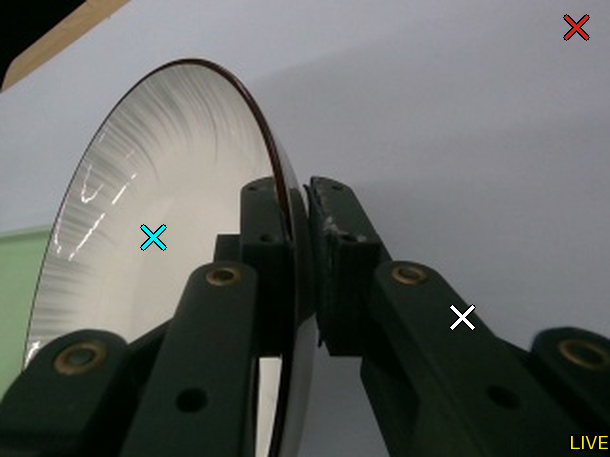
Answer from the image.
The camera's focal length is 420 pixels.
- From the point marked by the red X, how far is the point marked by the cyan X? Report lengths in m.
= 0.18
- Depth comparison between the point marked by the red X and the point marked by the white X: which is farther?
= point marked by the red X
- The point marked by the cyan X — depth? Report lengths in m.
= 0.19
